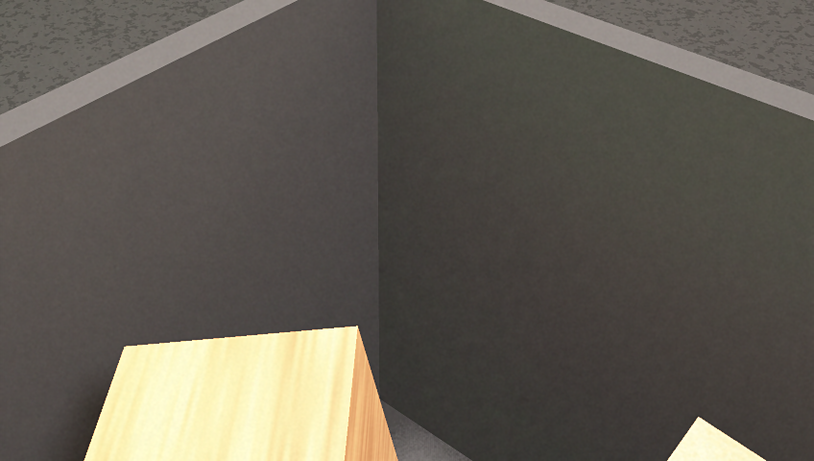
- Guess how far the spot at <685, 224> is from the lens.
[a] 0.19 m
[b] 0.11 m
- a
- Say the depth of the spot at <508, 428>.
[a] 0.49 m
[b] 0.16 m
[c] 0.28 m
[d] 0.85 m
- c
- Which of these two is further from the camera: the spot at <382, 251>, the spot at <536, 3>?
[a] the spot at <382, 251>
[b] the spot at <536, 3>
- a
